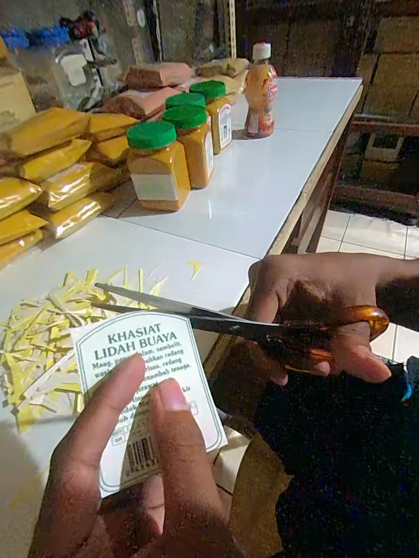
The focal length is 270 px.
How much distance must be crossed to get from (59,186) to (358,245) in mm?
1402

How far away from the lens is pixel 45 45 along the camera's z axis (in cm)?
70.0

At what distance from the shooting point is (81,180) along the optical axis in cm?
37.9

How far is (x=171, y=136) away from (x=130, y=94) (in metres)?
0.223

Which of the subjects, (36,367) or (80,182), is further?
(80,182)

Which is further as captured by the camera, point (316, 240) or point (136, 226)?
point (316, 240)

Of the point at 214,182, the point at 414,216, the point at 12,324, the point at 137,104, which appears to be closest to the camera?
the point at 12,324

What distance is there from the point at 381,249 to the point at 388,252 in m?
0.035

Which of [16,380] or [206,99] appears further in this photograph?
[206,99]

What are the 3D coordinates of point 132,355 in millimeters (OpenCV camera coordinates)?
(-37, 37, 131)

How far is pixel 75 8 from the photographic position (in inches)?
29.04

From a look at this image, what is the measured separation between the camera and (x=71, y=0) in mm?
727

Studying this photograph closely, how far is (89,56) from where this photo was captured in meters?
0.874

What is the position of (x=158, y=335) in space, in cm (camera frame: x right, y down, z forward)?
(-2.6, 2.9, 13.9)

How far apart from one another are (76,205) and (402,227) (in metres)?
1.635

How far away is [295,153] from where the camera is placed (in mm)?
658

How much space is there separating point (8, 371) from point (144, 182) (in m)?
0.270

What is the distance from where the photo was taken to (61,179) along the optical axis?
0.368 meters

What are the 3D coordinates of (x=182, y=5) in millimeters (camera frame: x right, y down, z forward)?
(-115, -1152, 1143)

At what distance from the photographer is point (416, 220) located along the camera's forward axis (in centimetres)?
143.2

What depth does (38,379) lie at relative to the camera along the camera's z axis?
23.4cm

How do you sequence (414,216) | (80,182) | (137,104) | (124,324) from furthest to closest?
(414,216) → (137,104) → (80,182) → (124,324)

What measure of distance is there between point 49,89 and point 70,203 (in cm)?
61.6
